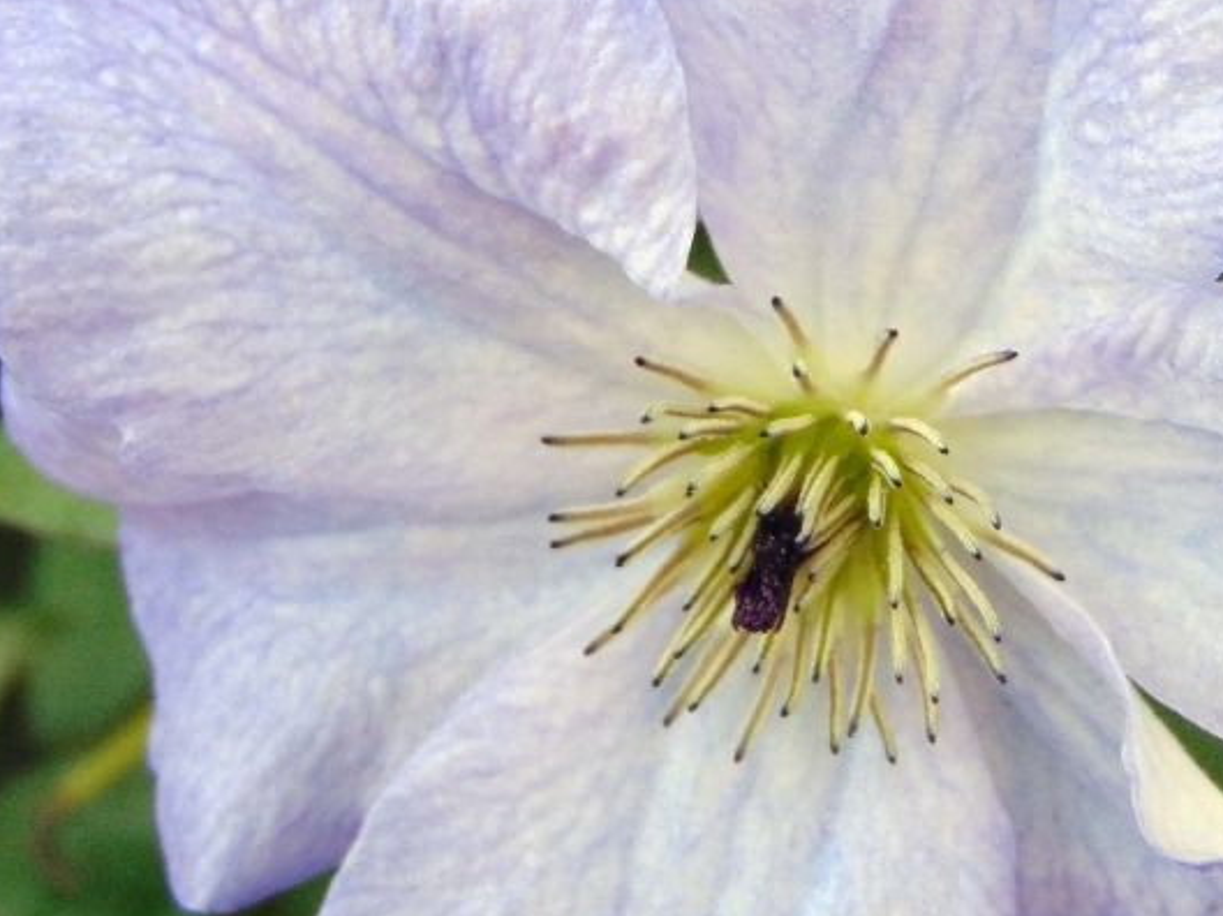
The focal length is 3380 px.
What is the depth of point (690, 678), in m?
0.193
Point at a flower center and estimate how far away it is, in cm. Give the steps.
Pixel: (803, 535)
Endpoints: (544, 438), (997, 618)
Size in the image = √((997 - 544)² + (618 - 438)²) = 487 px
Real size ≈ 2.8 cm
Depth = focal length · real size / size in the image = 3380 · 2.8 / 487 = 19.4 cm
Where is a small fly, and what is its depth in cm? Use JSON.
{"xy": [768, 574], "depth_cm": 18.4}
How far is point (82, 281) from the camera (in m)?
0.176
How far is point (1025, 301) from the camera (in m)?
0.178
